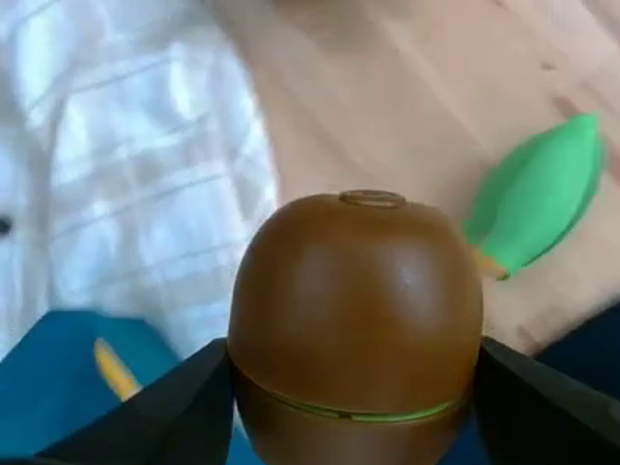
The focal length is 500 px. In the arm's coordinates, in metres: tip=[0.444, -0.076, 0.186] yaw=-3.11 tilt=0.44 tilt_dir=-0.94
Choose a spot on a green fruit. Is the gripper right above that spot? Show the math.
Green fruit: pixel (538, 189)
Spot straight below the gripper: (358, 360)
Offset right in the image ≈ 0.062 m
Offset up in the image ≈ 0.060 m
Image right, in the arm's axes = (cos(yaw), sin(yaw)) = (cos(-3.11), sin(-3.11)) = (-1.000, -0.032)
Image up, in the arm's axes = (-sin(yaw), cos(yaw)) = (0.032, -1.000)
Move = offset right × image right + offset up × image up = 0.062 × (-1.000, -0.032) + 0.060 × (0.032, -1.000) = (-0.060, -0.062) m
Target = tip + move = (0.444, -0.076) + (-0.060, -0.062) = (0.384, -0.138) m
Distance to move = √((-0.060)² + (-0.062)²) = 0.086 m
Lined up (within 0.02 m)? 0.086 ≥ 0.02, so no
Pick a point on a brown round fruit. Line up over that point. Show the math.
Brown round fruit: pixel (355, 343)
Spot straight below the gripper: (358, 360)
Offset right in the image ≈ 0.004 m
Offset up in the image ≈ 0.007 m
Image right, in the arm's axes = (cos(yaw), sin(yaw)) = (cos(-3.11), sin(-3.11)) = (-1.000, -0.032)
Image up, in the arm's axes = (-sin(yaw), cos(yaw)) = (0.032, -1.000)
Move = offset right × image right + offset up × image up = 0.004 × (-1.000, -0.032) + 0.007 × (0.032, -1.000) = (-0.004, -0.007) m
Target = tip + move = (0.444, -0.076) + (-0.004, -0.007) = (0.440, -0.083) m
Distance to move = √((-0.004)² + (-0.007)²) = 0.008 m
Lined up before the move (within 0.02 m)? 0.008 < 0.02, so yes
